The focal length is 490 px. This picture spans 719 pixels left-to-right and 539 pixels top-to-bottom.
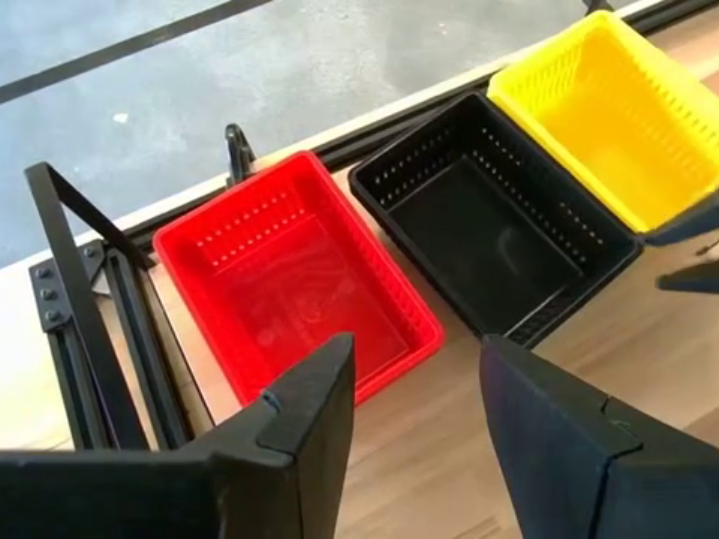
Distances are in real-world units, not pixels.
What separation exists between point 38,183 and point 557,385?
26.0 centimetres

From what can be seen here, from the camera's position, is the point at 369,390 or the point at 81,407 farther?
the point at 81,407

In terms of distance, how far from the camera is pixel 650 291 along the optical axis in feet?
1.249

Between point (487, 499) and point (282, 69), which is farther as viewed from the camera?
point (282, 69)

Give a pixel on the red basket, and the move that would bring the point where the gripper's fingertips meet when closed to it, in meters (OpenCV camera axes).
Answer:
(292,280), offset (-0.064, -0.012, 0.252)

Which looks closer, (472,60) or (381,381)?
(381,381)

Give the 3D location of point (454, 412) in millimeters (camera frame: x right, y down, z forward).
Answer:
(71, 106, 357)

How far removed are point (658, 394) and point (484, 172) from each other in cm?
21.4

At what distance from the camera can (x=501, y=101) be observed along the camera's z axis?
0.340 m

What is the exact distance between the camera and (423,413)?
1.174ft

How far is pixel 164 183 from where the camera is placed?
1.478 m

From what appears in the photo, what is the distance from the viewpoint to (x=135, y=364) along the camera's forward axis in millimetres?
372

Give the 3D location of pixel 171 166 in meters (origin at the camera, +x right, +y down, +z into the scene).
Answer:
(-0.568, -0.311, 1.499)

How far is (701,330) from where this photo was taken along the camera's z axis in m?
0.365

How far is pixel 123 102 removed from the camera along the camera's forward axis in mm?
1602

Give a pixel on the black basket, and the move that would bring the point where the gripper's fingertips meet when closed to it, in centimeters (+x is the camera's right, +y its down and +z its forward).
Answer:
(495, 213), offset (9.2, -6.4, 27.0)

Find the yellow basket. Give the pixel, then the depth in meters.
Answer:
(631, 116), 0.372 meters

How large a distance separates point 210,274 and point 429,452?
0.204 m

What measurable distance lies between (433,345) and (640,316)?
20.5cm

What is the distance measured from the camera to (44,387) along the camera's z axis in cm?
38.4
